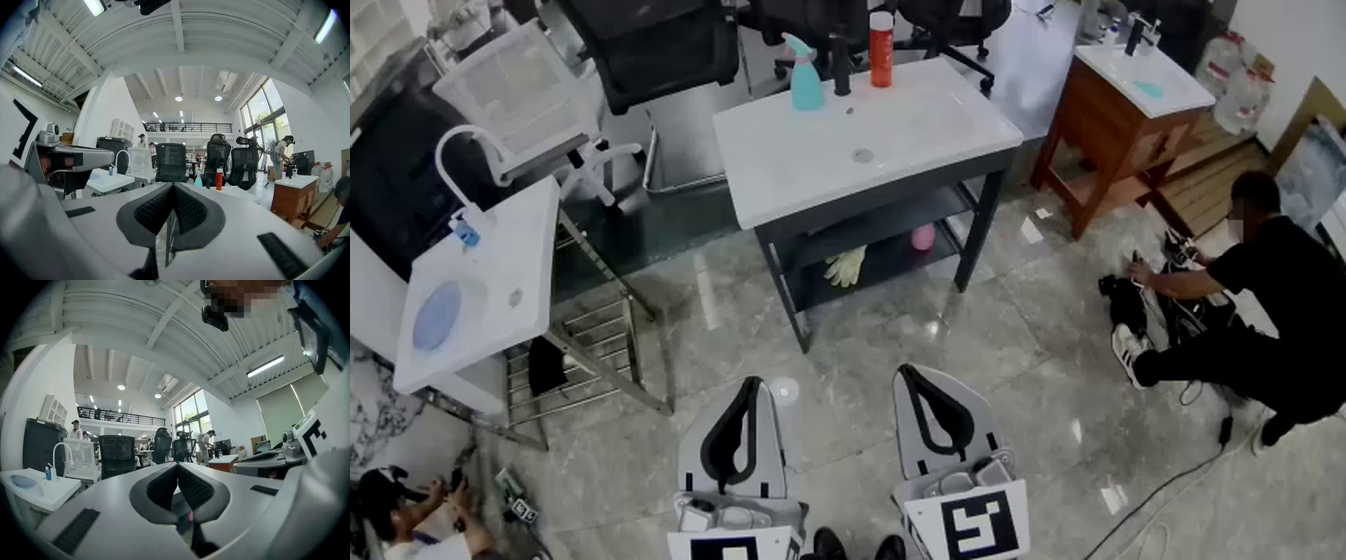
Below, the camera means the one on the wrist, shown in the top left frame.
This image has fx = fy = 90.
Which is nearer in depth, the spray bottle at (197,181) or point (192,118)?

spray bottle at (197,181)

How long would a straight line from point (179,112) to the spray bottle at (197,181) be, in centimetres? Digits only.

605.5

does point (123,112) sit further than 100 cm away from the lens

yes

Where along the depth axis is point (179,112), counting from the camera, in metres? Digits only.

6.345

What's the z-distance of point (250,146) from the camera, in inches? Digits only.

41.0

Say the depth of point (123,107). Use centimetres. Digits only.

306.6

